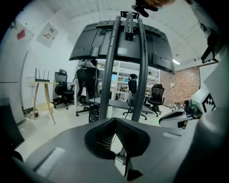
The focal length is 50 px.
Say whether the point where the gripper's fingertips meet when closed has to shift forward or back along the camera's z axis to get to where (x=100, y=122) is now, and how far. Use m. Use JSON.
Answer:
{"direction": "back", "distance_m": 0.026}

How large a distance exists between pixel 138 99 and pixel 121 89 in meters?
2.059

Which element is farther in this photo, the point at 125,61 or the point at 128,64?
the point at 128,64

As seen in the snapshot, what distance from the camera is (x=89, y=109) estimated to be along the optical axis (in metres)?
1.173

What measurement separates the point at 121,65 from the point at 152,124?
2.503 m

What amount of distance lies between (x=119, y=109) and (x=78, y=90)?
1.392 meters

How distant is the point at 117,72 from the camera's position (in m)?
2.065

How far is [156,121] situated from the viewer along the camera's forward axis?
3.687 feet

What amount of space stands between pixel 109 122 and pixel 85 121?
45.21 inches

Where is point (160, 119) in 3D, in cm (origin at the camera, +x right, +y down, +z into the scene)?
(14.6, 8.8, 12.6)

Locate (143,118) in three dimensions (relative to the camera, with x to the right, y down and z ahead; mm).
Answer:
(840, 756, 1345)

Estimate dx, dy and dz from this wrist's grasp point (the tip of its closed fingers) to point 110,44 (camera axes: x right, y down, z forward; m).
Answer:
(-0.031, -0.360, 0.172)

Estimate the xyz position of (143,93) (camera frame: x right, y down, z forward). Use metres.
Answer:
(0.163, 0.011, 0.278)

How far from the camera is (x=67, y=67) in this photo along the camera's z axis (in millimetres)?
1562

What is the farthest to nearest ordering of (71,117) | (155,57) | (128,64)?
1. (128,64)
2. (71,117)
3. (155,57)

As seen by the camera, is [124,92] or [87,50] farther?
[124,92]

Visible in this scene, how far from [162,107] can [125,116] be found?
293.2 centimetres

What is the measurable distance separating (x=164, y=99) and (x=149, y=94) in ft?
2.375

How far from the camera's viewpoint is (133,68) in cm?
239.8

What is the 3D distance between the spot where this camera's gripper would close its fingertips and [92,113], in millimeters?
870

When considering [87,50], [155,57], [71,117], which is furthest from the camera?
[71,117]

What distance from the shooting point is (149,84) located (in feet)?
7.336

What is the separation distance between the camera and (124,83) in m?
2.131

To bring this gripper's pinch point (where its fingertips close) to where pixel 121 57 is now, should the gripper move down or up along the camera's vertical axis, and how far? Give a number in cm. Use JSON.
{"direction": "up", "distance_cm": 32.8}

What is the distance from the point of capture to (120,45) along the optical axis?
14.46 inches

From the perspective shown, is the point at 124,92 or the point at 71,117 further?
the point at 124,92

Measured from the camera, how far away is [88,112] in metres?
1.303
